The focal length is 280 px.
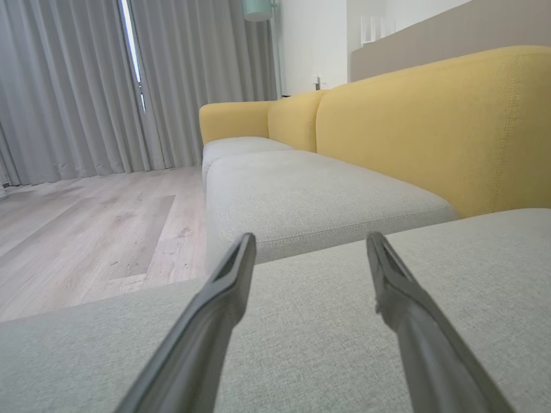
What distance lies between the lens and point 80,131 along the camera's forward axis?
3.22m

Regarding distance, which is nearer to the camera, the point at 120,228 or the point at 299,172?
the point at 299,172

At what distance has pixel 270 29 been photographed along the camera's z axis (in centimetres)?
335.7

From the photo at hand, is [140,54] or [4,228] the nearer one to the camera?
[4,228]

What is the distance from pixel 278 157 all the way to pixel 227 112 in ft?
5.47

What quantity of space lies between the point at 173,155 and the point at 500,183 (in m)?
3.41

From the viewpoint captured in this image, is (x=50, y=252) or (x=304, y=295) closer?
(x=304, y=295)

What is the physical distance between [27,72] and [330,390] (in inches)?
157.86

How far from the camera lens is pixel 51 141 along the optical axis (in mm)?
3173

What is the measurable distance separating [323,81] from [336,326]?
218.5cm

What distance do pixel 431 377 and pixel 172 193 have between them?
2.40 metres

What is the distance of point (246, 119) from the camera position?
105.70 inches

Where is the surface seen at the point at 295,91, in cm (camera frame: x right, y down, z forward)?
(20.6, -113.0, 279.4)

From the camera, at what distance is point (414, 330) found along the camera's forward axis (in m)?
0.06

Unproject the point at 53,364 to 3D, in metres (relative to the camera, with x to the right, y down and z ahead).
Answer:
(-0.168, 0.120, 0.219)

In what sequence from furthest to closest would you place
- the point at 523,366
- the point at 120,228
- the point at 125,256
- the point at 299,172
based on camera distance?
the point at 120,228
the point at 125,256
the point at 299,172
the point at 523,366

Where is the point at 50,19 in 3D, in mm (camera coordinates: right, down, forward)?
(-2178, -1813, 2915)

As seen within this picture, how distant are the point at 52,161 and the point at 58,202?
1.26m

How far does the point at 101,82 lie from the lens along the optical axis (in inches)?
123.62

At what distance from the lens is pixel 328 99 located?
1.41 m

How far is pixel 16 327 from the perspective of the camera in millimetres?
282

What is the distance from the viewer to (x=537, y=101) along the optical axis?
1.686 feet

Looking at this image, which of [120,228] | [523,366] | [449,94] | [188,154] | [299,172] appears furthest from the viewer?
[188,154]
